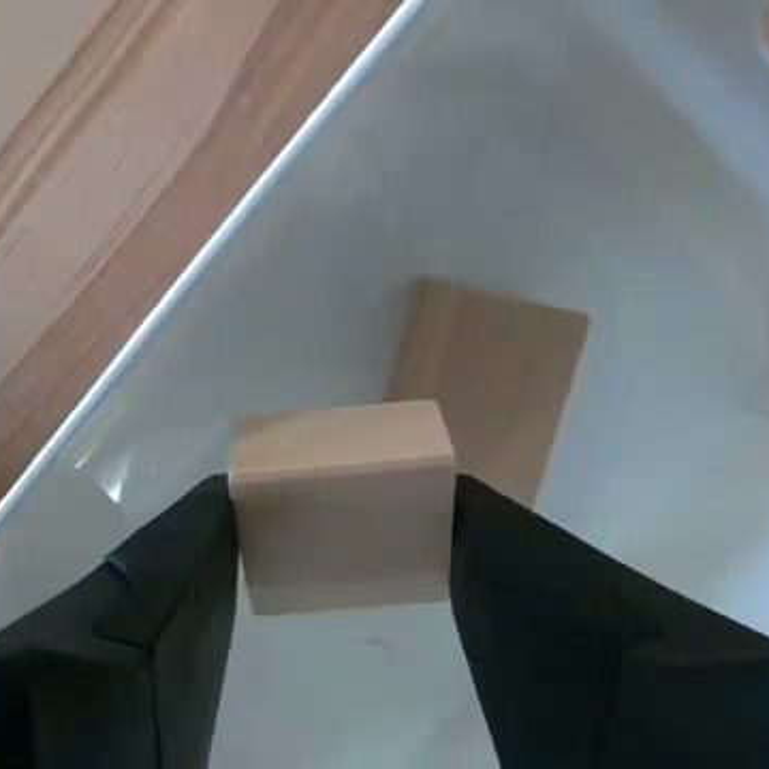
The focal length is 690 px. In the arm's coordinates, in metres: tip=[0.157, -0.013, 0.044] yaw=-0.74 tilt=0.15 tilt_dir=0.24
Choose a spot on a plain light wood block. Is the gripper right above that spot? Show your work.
Plain light wood block: at (338, 471)
Spot straight below the gripper: (348, 511)
Gap right in the picture ≈ -0.004 m
Gap up in the picture ≈ 0.011 m
Picture right, in the arm's axes = (cos(yaw), sin(yaw)) = (cos(-0.74), sin(-0.74)) = (0.738, -0.674)
Picture up, in the arm's axes = (-sin(yaw), cos(yaw)) = (0.674, 0.738)
Move = gap right · picture right + gap up · picture up = -0.004 · (0.738, -0.674) + 0.011 · (0.674, 0.738) = (0.004, 0.011) m
Goal = tip + move = (0.157, -0.013) + (0.004, 0.011) = (0.161, -0.002) m
Length of the move = √(0.004² + 0.011²) = 0.012 m
Lined up (within 0.02 m)? 0.012 < 0.02, so yes
